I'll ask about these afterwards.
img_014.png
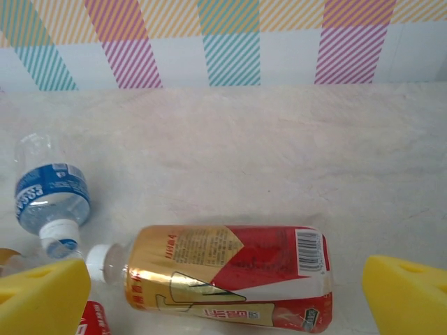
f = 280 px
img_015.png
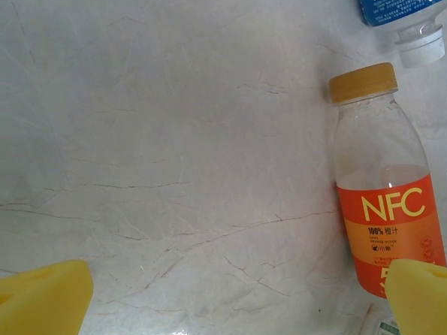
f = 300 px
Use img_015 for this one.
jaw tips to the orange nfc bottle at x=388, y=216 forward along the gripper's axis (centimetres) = 8
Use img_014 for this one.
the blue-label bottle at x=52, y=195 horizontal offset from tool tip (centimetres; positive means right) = -16
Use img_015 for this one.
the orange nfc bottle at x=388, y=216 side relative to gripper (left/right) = right
